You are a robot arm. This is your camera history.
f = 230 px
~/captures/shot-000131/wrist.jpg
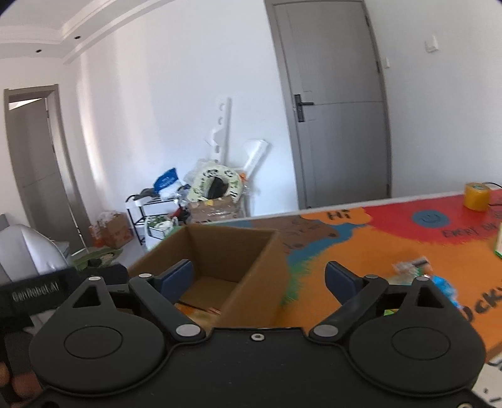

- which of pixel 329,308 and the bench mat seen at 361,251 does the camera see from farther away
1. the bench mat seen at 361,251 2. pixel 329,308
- 1.
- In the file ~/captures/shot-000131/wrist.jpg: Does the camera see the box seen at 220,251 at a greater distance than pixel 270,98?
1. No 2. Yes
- 1.
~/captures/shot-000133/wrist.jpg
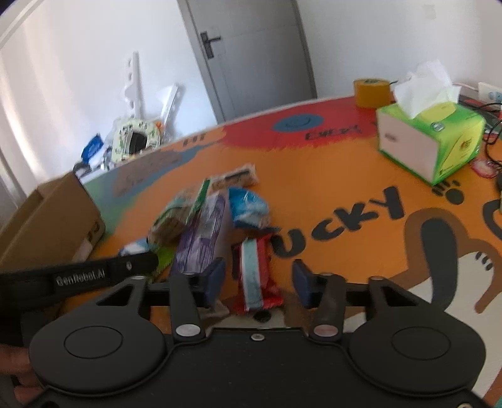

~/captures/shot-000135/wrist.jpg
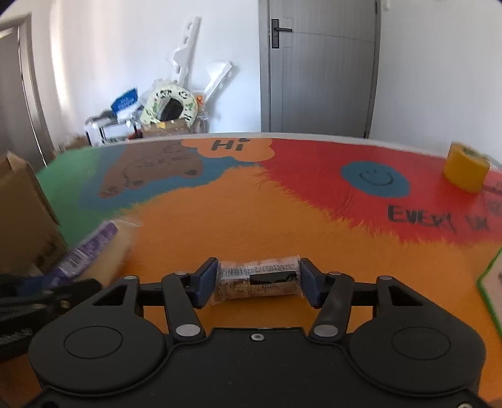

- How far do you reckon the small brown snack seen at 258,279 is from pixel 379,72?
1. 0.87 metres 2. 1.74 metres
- 2.
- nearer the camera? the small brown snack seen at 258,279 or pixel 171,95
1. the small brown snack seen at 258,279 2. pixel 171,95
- 1.
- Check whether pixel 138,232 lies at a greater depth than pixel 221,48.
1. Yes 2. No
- 2.
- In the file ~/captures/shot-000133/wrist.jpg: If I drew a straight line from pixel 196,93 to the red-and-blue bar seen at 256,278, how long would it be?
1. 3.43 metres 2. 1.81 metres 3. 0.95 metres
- 2.
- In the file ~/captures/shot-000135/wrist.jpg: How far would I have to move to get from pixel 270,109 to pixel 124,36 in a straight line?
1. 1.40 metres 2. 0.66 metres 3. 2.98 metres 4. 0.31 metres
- 1.
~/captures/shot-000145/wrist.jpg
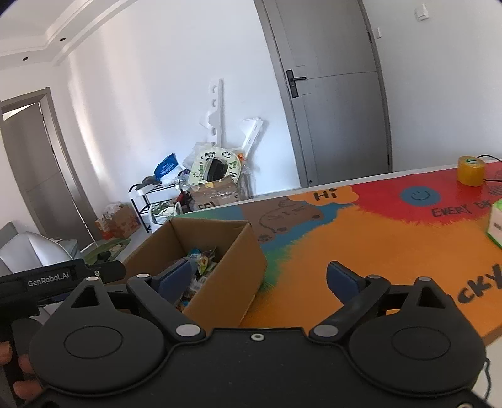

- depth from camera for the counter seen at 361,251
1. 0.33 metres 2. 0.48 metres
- 1.
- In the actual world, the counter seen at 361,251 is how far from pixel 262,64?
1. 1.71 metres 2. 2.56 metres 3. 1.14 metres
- 1.
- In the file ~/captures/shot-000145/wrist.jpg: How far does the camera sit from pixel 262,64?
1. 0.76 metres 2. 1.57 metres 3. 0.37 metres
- 2.
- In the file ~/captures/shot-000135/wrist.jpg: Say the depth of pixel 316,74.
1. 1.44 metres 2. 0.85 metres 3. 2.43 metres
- 1.
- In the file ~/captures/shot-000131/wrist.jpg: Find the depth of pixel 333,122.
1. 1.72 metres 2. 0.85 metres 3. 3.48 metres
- 1.
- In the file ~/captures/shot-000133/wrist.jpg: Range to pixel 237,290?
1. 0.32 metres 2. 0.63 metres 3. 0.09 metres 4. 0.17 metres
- 4.
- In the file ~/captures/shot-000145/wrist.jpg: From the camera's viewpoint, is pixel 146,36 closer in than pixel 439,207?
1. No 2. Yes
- 1.
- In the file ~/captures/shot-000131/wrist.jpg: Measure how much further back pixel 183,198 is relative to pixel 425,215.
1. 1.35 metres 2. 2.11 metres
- 1.
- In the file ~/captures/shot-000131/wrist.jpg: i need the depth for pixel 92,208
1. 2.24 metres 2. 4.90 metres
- 1.
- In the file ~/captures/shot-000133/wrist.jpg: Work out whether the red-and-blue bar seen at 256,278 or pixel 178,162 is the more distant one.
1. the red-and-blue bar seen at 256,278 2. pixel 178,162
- 2.
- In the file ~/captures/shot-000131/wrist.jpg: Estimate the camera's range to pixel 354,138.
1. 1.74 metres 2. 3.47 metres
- 1.
